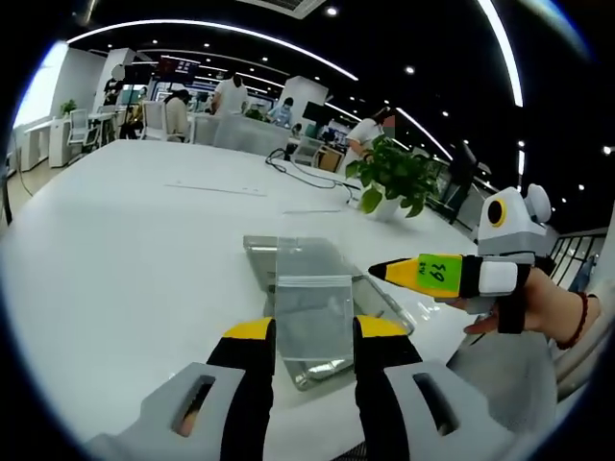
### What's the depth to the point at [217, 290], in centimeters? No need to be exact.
Depth: 23 cm.

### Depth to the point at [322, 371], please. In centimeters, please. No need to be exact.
It's roughly 14 cm from the lens.

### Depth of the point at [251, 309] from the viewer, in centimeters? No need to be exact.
I'd estimate 23 cm.

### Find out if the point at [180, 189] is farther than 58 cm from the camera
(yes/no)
No

